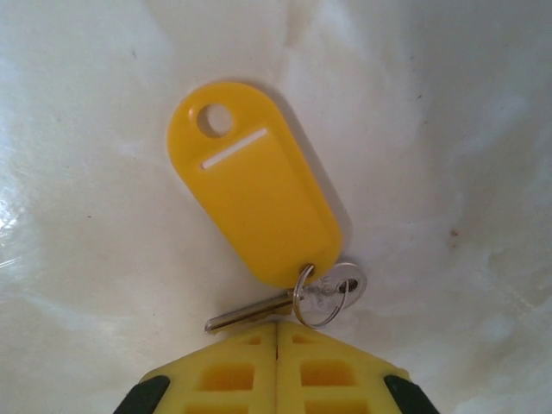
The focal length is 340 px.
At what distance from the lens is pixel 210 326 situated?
0.084 metres

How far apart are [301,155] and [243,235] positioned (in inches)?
0.81

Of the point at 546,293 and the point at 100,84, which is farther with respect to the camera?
the point at 546,293

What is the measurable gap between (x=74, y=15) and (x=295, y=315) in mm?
77

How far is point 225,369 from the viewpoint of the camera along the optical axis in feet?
0.233

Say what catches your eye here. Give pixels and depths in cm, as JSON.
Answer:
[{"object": "yellow-tagged key", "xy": [259, 310], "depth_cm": 8.5}]

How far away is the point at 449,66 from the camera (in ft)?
0.222

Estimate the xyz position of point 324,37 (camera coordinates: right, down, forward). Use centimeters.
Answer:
(0.9, -3.0, 5.9)

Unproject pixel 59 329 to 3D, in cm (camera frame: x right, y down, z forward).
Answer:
(-4.8, 2.7, 7.5)

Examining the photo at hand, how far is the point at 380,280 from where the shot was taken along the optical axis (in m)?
0.092

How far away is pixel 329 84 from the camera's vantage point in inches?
2.50

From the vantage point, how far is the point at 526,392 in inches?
5.93

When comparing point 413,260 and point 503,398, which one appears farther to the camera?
point 503,398

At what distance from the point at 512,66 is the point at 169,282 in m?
0.088

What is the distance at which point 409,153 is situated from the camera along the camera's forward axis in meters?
0.075

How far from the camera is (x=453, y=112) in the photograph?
0.073 metres

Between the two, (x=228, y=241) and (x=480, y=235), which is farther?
(x=480, y=235)
